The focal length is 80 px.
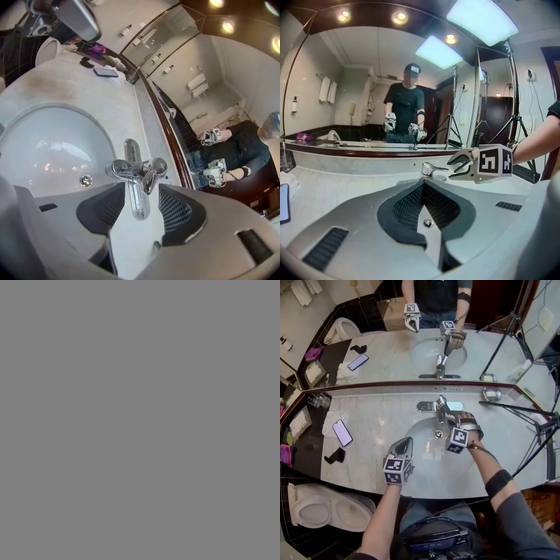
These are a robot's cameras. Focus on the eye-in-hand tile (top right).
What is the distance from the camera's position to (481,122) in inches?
30.89

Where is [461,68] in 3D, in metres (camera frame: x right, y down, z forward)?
(0.609, -1.081, 0.910)

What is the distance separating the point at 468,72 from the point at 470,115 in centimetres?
63.2

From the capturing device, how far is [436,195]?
79 mm

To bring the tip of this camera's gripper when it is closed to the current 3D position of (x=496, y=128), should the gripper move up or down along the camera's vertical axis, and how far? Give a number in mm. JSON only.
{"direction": "up", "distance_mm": 174}

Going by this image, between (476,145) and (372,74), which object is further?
(372,74)

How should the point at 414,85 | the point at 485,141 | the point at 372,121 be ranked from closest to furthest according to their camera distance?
the point at 485,141 → the point at 414,85 → the point at 372,121

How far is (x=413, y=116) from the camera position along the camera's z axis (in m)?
1.065

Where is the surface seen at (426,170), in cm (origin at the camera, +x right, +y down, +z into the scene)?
(2.9, 13.1, 34.3)

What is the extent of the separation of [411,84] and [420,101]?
0.797ft

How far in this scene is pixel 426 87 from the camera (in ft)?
6.024

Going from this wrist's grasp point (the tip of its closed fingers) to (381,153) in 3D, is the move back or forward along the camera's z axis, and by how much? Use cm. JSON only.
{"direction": "forward", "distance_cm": 25.8}

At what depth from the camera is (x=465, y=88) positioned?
0.925 m

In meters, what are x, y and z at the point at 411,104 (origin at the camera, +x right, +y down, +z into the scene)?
(-0.104, -0.462, 1.010)

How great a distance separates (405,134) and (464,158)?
0.933 m

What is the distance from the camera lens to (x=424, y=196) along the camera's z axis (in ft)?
0.318

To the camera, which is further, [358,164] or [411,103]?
[411,103]

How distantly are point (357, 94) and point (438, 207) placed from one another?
2016 millimetres

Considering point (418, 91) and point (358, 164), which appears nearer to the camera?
point (358, 164)

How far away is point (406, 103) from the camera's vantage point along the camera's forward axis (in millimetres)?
981

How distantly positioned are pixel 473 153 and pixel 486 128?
83.3cm

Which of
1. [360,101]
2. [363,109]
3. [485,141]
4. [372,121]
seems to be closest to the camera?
[485,141]

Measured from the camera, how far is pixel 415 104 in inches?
40.77

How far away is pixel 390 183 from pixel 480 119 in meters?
1.036

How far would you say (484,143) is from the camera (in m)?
0.782

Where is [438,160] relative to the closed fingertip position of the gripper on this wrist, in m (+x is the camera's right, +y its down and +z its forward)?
(0.106, 0.078, 0.391)

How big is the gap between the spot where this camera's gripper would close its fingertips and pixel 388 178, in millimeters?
343
